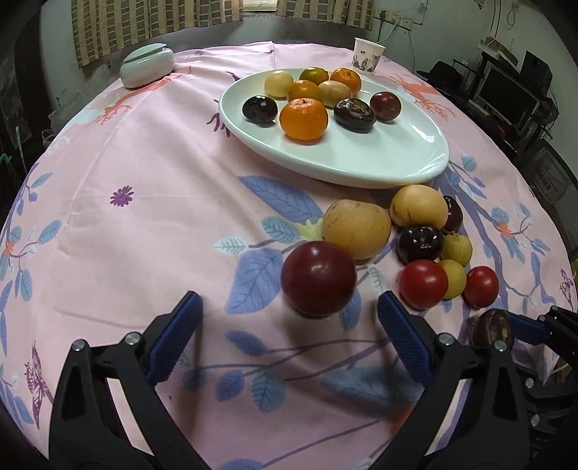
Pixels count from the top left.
With the white oval plate @ (379, 159) set to zero depth, the pale green lidded jar @ (146, 65) sits at 11 centimeters.
With the cloth @ (126, 225) set to zero depth, the orange @ (304, 118) sits at 4 centimeters.
With the surface at (198, 260) set to zero depth, the paper cup @ (366, 56) sits at 22 centimeters.
The z-distance from the camera to the dark red plum @ (318, 279) is 10 centimeters.
From the camera's viewpoint, the farther of the surface at (133, 329) and the surface at (421, 342) is the surface at (133, 329).
In this photo, of the surface at (208, 100) and the surface at (346, 405), the more distant one is the surface at (208, 100).
